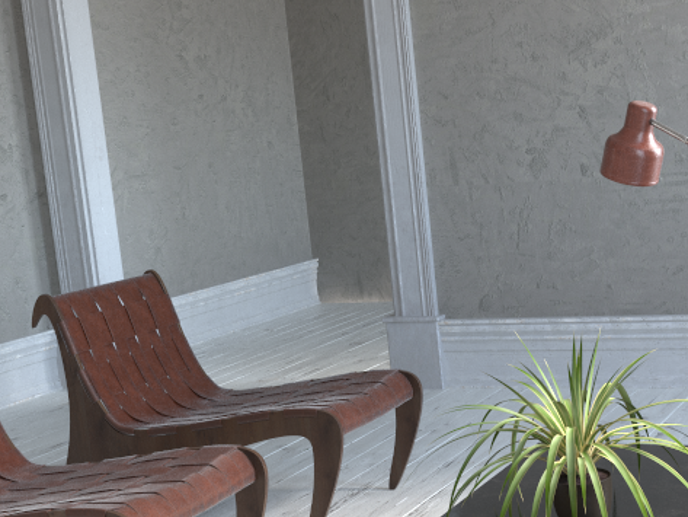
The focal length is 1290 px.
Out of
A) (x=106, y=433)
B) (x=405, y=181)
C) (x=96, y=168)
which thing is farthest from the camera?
(x=96, y=168)

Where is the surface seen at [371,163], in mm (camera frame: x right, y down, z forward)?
(177, -589, 8118)

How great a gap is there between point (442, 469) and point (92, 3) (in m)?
3.58

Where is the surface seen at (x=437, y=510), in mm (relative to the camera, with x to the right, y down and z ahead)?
(269, 731, 3724)

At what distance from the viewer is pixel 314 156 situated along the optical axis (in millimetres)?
8309

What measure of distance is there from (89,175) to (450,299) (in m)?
1.90

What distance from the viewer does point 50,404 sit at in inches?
237

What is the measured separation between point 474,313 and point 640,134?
3.37 m

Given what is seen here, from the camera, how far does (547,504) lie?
7.30 ft

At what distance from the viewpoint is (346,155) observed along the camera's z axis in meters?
8.19

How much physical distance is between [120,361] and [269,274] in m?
3.93

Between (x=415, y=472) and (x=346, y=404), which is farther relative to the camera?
(x=415, y=472)

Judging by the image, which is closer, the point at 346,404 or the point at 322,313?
the point at 346,404

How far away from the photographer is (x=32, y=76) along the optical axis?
20.4ft

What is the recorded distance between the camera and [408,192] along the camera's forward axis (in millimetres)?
5358

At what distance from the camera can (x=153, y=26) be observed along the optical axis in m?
7.13

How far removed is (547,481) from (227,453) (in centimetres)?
111

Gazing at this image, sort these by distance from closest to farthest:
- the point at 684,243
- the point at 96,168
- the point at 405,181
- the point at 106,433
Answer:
1. the point at 106,433
2. the point at 684,243
3. the point at 405,181
4. the point at 96,168

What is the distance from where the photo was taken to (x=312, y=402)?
147 inches

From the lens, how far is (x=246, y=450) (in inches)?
125

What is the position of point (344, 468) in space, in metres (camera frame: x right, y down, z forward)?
(0.00, 0.70, 4.32)

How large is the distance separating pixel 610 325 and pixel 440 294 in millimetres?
764

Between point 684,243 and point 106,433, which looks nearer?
point 106,433
